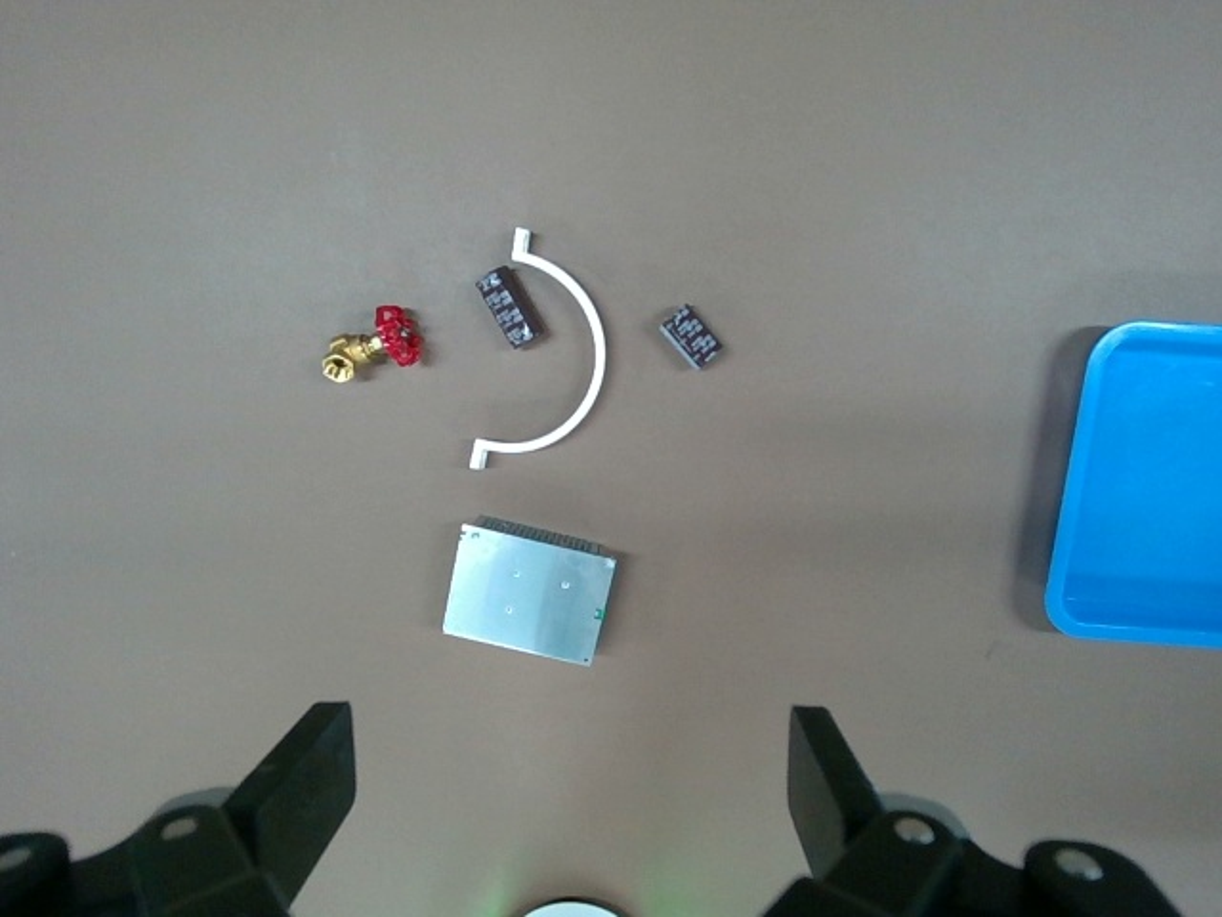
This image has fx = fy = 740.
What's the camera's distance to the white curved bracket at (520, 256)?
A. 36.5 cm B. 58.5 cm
B
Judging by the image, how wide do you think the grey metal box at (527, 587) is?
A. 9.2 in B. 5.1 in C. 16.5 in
B
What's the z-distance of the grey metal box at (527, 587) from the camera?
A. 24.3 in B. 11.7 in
A
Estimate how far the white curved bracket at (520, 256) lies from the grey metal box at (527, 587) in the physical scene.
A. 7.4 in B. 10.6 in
B
